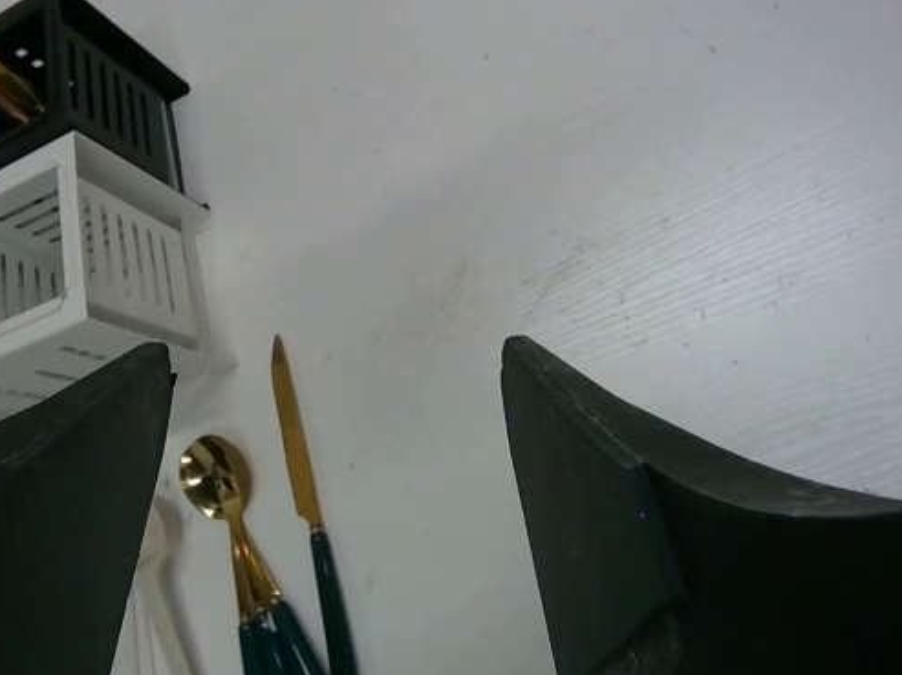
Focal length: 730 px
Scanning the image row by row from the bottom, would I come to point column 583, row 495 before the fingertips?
Yes.

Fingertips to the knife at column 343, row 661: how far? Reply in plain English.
The Euclidean distance from the gripper fingertips to the knife at column 343, row 661 is 28.2 centimeters.

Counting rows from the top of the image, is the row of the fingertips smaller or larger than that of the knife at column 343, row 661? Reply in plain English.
The row number is smaller for the fingertips.

